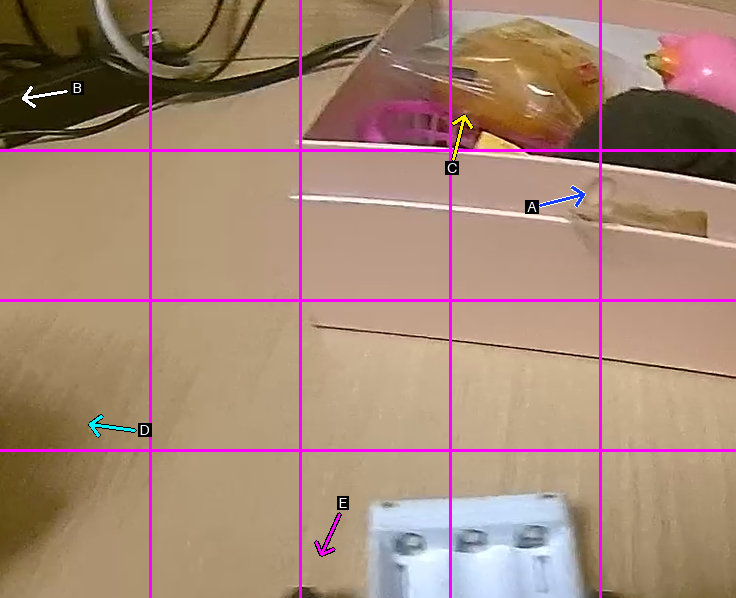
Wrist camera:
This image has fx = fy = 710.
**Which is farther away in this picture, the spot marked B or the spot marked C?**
spot marked B

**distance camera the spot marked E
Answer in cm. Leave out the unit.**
17.5

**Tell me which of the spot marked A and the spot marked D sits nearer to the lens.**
spot marked A

